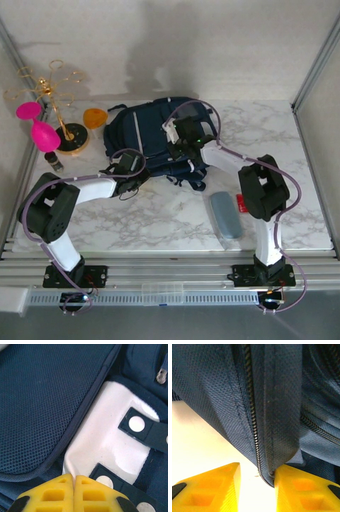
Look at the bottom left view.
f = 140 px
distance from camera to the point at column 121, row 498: 6 centimeters.
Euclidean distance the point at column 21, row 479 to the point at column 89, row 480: 4 centimeters.
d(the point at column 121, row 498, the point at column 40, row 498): 4 centimeters.
